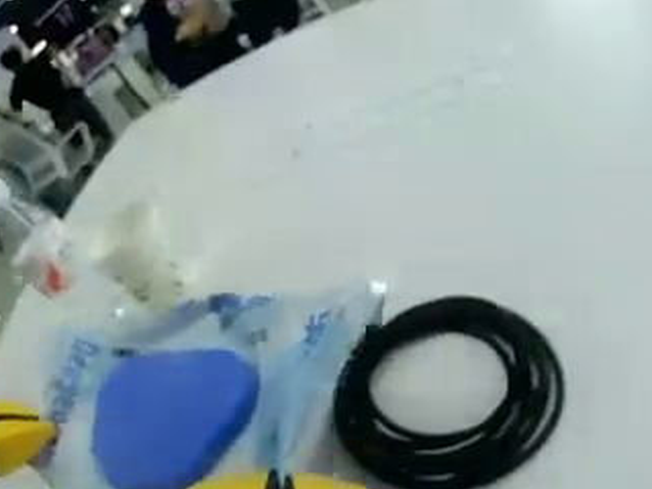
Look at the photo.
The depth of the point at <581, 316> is 0.191m.
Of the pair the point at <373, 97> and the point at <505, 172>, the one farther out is the point at <373, 97>.
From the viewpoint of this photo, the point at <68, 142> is 2.614m away.
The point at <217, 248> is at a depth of 0.380m.
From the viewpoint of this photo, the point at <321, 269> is 0.300m away.
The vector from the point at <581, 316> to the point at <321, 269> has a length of 0.173m.
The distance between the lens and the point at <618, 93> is 0.294m.
